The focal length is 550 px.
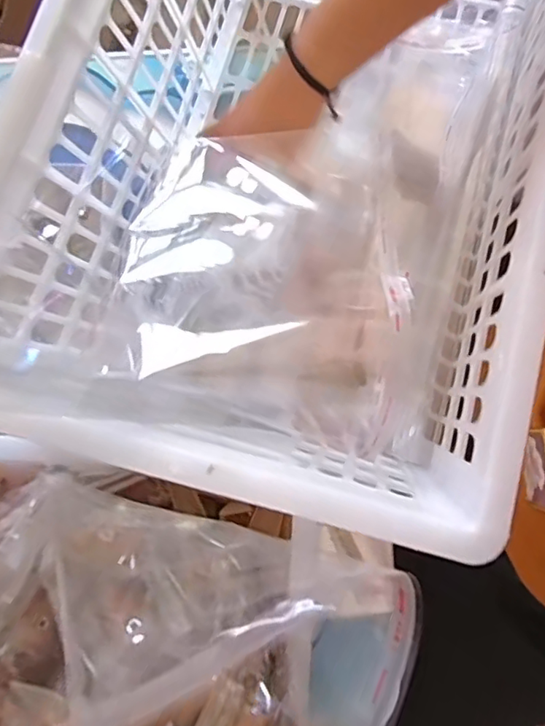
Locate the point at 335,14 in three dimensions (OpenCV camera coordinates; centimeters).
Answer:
(4.0, -22.1, 30.4)

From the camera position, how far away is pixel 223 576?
0.320 metres

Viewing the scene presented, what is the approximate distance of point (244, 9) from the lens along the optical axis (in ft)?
1.604

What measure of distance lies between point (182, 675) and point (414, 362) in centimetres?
26.8

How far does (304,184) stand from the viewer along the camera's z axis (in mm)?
459

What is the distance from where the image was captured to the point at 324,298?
454 millimetres

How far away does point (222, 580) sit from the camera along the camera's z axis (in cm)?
32.0

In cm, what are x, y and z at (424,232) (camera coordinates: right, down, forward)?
(14.0, -12.3, 45.7)

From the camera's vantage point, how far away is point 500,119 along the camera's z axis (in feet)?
1.229

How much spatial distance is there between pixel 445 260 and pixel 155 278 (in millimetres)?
243

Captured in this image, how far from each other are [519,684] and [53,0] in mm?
576

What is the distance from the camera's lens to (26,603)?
328mm

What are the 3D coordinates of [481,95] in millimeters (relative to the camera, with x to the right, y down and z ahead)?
(186, -239, 422)

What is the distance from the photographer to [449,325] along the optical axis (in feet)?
1.262

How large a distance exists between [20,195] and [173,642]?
0.785 ft

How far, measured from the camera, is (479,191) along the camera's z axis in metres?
0.382
